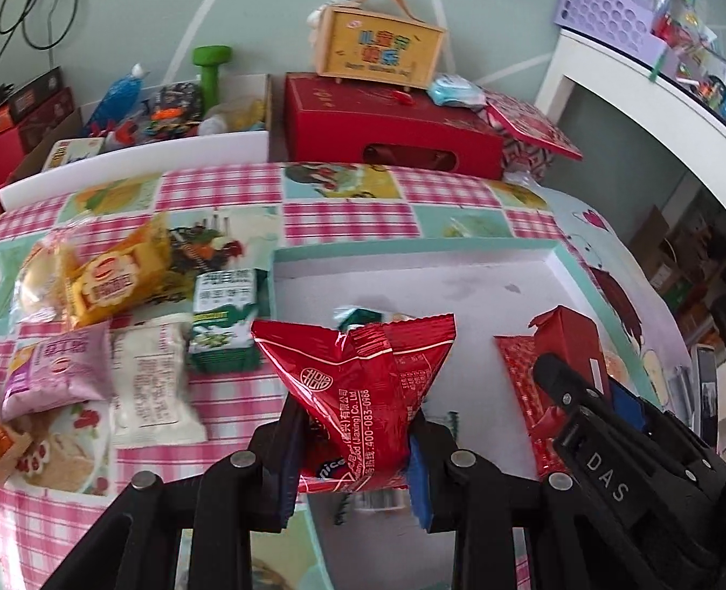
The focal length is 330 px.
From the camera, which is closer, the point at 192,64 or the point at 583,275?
the point at 583,275

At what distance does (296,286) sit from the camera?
0.248 meters

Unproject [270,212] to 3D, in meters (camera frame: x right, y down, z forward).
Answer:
(-0.083, -0.076, 0.287)

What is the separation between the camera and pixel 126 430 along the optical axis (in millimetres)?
150

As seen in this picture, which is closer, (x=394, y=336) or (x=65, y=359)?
(x=394, y=336)

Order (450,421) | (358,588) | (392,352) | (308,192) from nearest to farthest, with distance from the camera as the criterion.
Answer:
(392,352)
(358,588)
(450,421)
(308,192)

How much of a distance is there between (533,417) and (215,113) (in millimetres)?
519

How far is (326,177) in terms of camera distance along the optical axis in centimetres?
32.9

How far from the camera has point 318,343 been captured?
103mm

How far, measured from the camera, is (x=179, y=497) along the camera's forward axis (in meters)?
0.063

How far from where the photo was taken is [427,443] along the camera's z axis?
8.6 centimetres

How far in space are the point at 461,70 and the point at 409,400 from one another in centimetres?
75.2

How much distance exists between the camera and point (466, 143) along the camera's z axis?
461 mm

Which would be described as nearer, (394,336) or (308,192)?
(394,336)

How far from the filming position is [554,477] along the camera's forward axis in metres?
0.066

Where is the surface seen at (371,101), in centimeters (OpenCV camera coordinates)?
(1.6, -30.2, 45.2)

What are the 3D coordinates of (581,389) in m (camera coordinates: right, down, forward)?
(0.101, 0.041, 0.123)

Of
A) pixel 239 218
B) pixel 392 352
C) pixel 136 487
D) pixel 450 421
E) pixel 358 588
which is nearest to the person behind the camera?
pixel 136 487

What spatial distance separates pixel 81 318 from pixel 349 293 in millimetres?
202

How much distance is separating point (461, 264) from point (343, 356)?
220 mm

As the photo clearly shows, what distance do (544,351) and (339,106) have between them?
1.321 feet

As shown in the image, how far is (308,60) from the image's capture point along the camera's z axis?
1.696 ft

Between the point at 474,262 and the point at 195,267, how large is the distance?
0.801 ft
